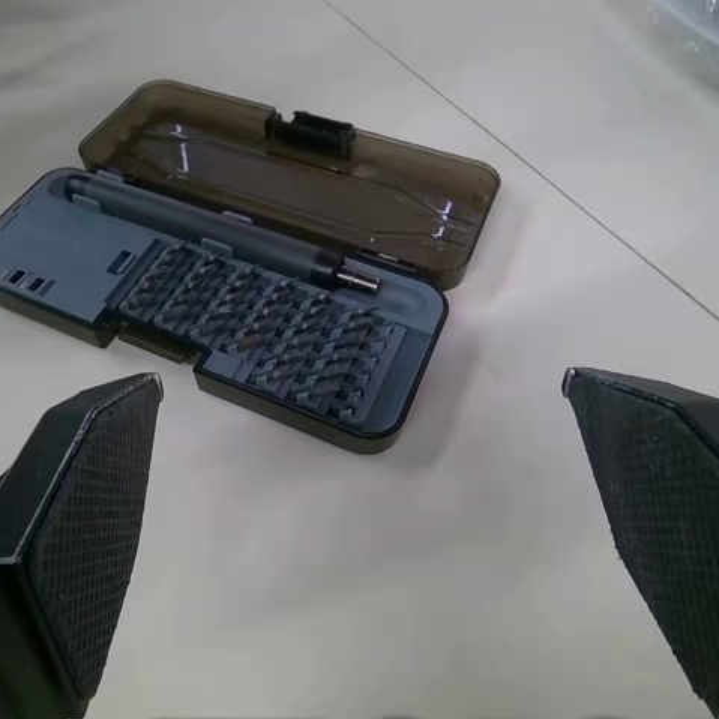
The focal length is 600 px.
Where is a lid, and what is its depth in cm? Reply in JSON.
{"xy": [392, 201], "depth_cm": 29.6}
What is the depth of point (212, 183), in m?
0.308
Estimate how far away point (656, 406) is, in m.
0.076
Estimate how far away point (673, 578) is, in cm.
7.3
